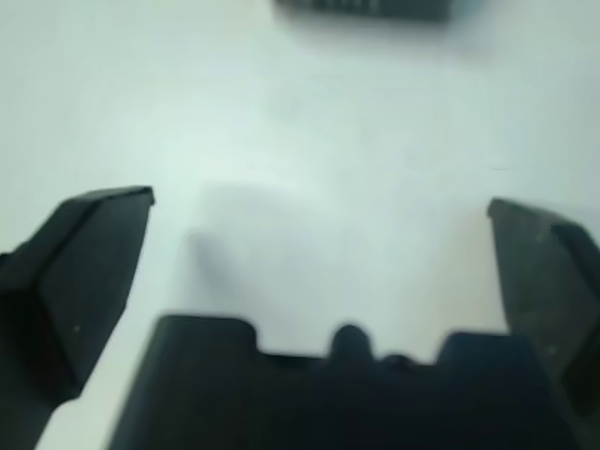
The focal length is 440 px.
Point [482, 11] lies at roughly 13 cm from the camera.
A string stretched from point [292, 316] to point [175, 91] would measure 8 cm.
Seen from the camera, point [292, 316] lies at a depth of 12 cm.
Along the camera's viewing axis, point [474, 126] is 12 cm out.
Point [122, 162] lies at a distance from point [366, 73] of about 8 cm.
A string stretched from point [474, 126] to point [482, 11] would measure 4 cm.
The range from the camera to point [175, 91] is 14 cm.
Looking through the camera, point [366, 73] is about 13 cm away.
